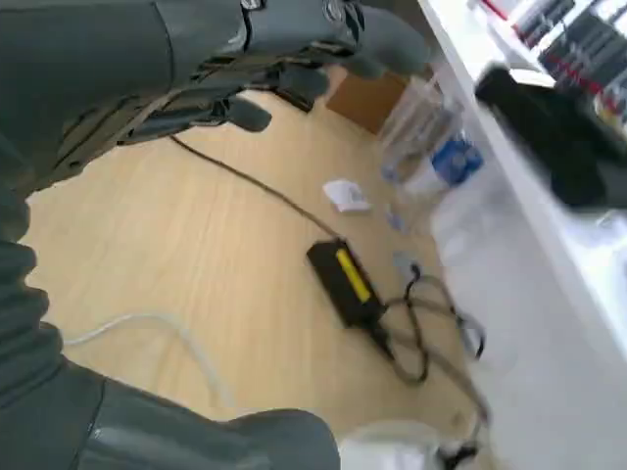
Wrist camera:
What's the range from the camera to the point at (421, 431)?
Roughly 18 inches.
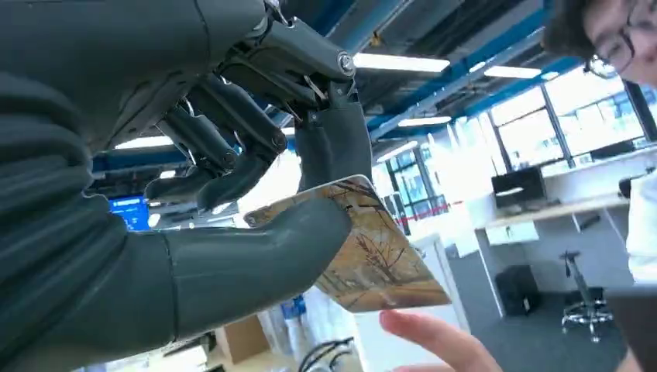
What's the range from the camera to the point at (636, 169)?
Roughly 76 inches.
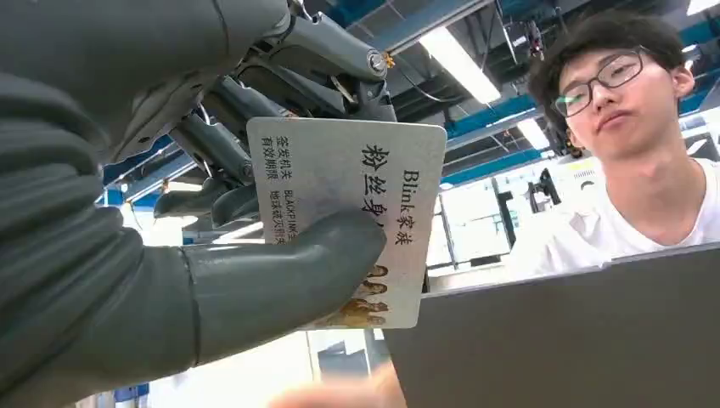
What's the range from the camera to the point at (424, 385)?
Roughly 9 inches.
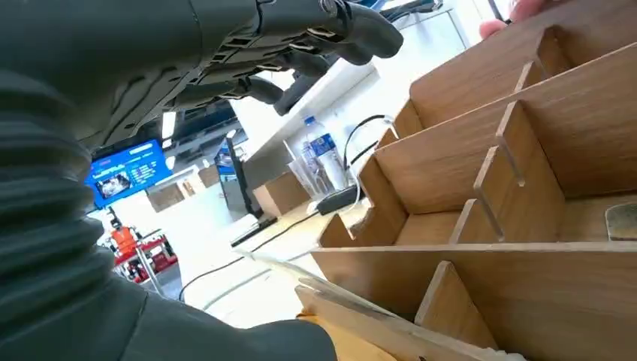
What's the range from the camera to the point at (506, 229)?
Roughly 5 inches.
